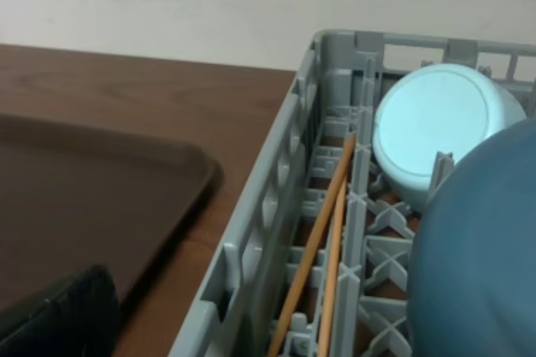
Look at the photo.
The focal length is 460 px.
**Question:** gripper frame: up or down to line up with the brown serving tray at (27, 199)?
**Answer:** down

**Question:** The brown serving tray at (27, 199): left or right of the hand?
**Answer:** left

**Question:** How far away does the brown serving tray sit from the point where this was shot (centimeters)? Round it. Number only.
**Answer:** 37

